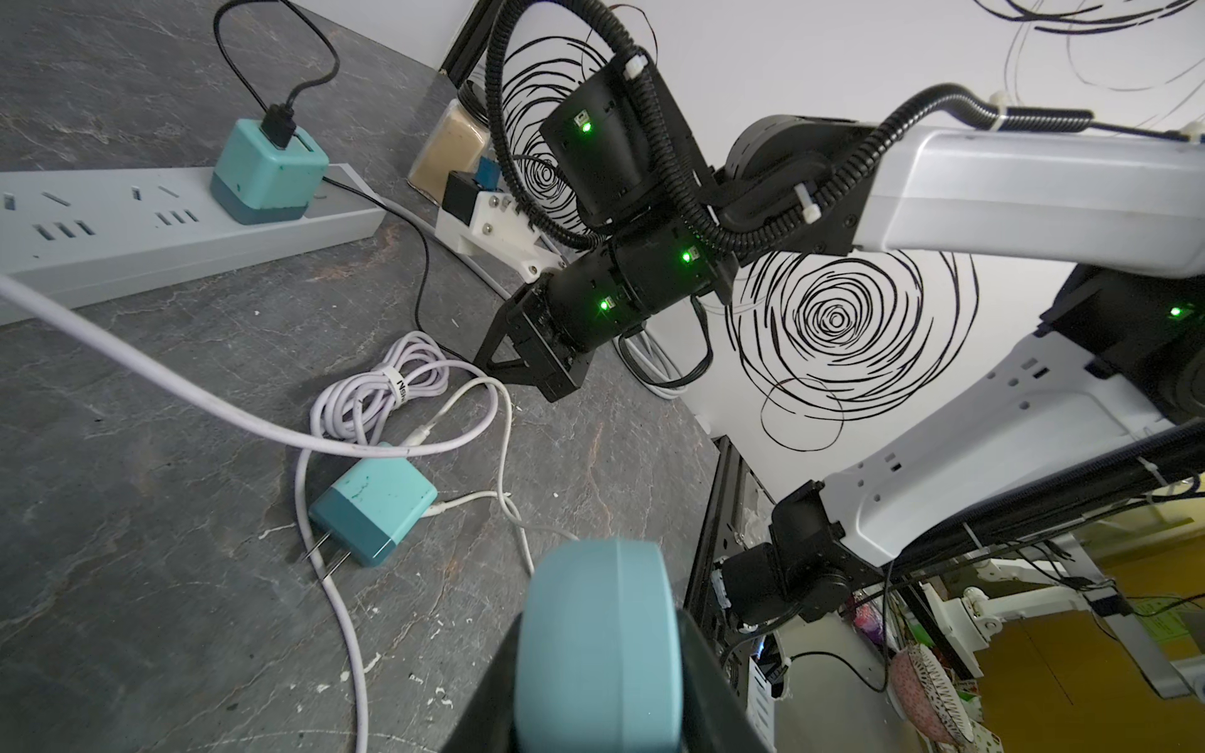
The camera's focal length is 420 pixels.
- How long would the teal charger at (265,181) be if I held it up to a ruler?
A: 93 mm
B: 37 mm
C: 59 mm
- C: 59 mm
- how far between the teal charger at (265,181) and the grey plastic power strip at (102,233)
A: 67 mm
B: 103 mm
- A: 67 mm
